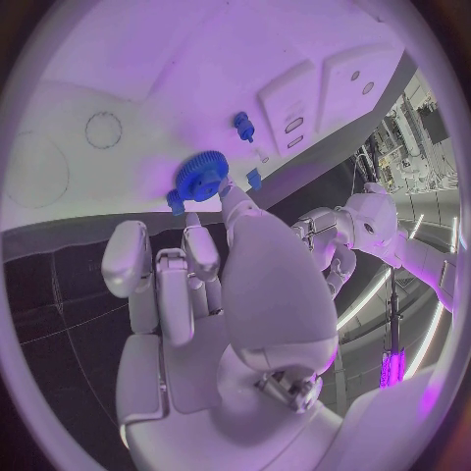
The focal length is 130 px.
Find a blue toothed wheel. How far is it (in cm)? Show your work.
Pixel: (200, 179)
Opposite edges: (177, 189), (227, 164)
Apparent size = √((227 − 177)² + (189 − 164)²) = 56 px
True size ≈ 5.7 cm
Distance from the camera = focal length × true size / apparent size = 130 × 5.7 / 56 = 13.2 cm
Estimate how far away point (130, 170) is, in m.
0.087
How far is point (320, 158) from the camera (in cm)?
28.2
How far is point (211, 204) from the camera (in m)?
0.256
